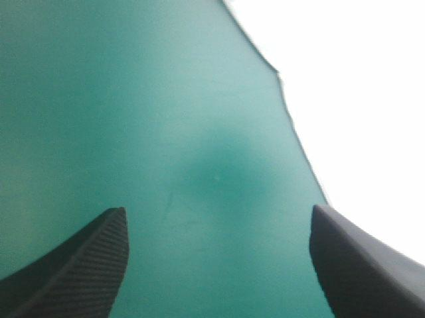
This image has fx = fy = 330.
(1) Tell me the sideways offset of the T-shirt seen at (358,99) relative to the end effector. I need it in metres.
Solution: right by 0.105
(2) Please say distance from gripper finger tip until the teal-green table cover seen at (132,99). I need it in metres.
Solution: 0.150
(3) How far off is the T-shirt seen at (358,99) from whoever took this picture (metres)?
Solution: 0.239
